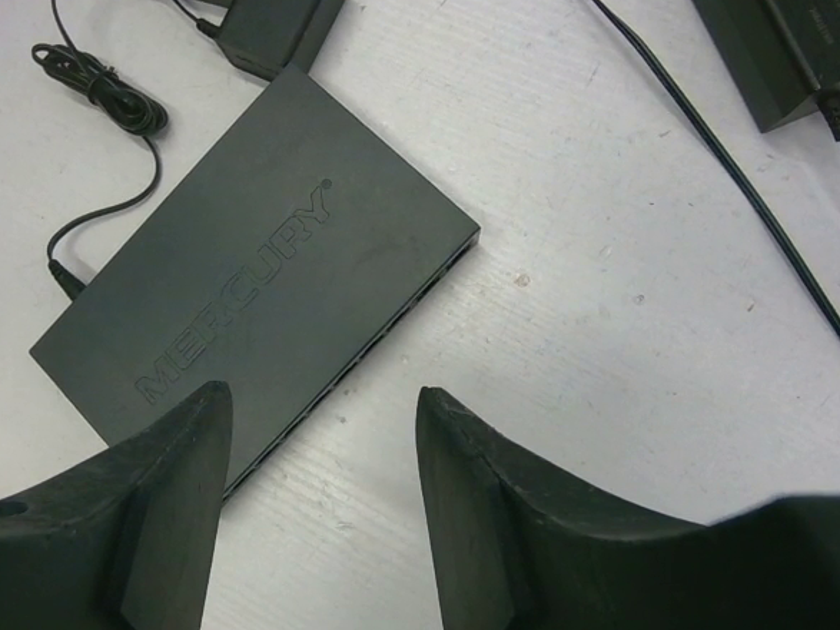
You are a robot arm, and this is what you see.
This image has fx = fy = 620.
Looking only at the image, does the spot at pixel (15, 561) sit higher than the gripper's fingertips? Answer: no
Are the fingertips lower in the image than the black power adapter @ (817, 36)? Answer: yes
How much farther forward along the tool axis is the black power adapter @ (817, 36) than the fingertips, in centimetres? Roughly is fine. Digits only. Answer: 11
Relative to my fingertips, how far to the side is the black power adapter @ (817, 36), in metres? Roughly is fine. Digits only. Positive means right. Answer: 0.16
